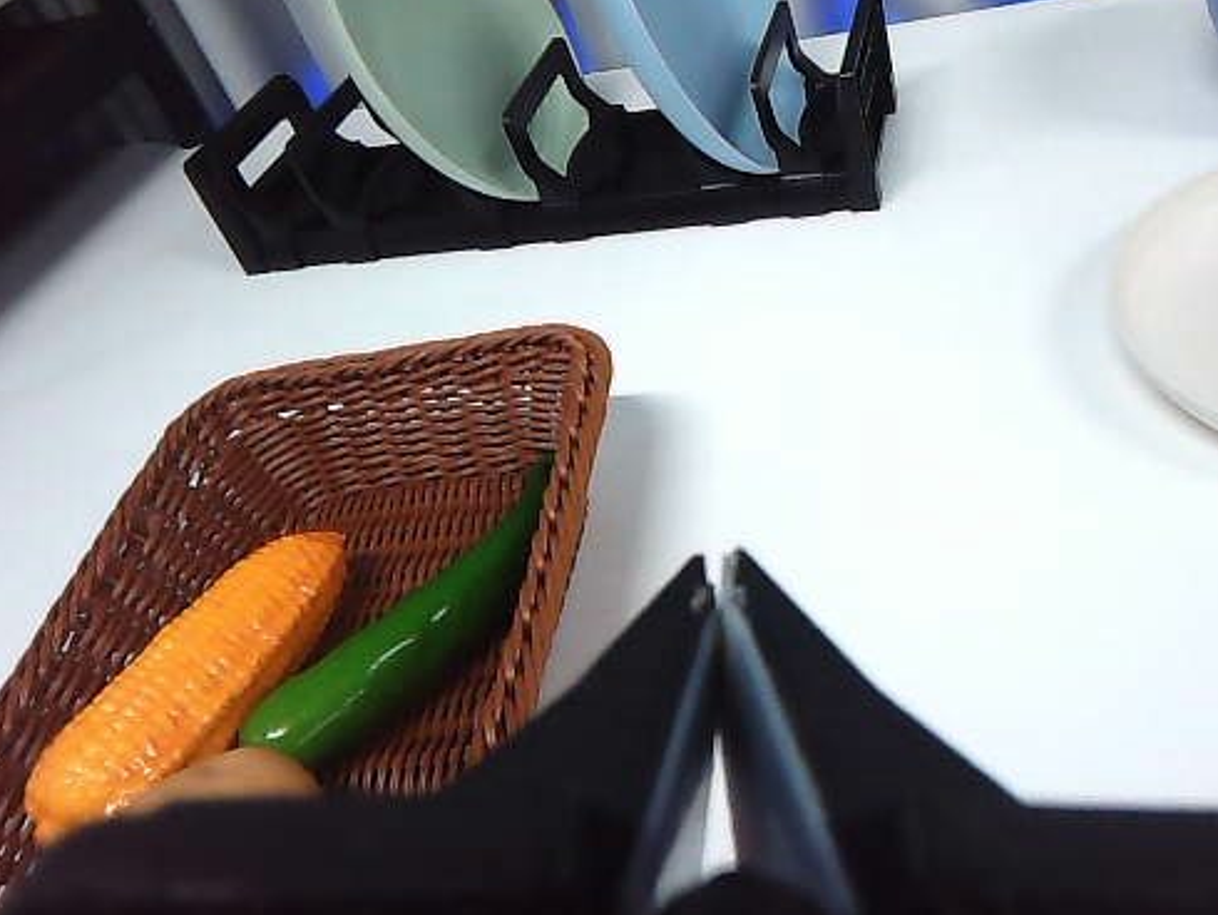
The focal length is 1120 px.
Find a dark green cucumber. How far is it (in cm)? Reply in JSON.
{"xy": [406, 645], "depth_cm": 38.1}
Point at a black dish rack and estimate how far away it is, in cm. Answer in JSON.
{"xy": [538, 170], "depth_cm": 63.2}
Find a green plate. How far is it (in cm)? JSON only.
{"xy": [431, 23], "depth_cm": 64.9}
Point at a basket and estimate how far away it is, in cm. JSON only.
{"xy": [381, 431], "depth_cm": 48.9}
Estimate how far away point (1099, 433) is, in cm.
43.8
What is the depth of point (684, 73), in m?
0.589
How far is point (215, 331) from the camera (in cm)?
67.2
